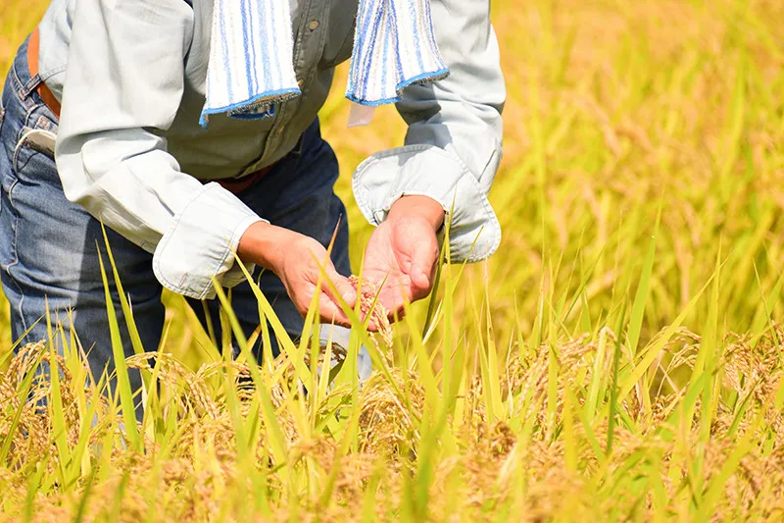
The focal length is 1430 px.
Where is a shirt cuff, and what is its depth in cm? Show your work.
Pixel: (433, 185)
Endpoints: (363, 162), (500, 233)
Span in the image = sqrt((500 - 363)^2 + (233 - 162)^2) = 154 px
Physical span ≈ 16.1 cm
Distance from the camera = focal length * physical span / span in the image = 1430 * 16.1 / 154 = 149.5 cm
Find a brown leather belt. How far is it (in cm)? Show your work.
Pixel: (55, 108)
Endpoints: (27, 65), (253, 184)
Span in the image = sqrt((253 - 27)^2 + (184 - 65)^2) = 255 px
Physical span ≈ 27.1 cm
Distance from the camera = focal length * physical span / span in the image = 1430 * 27.1 / 255 = 152.0 cm
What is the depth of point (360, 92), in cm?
145.4
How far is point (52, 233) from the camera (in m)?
1.537
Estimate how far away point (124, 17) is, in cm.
131.3
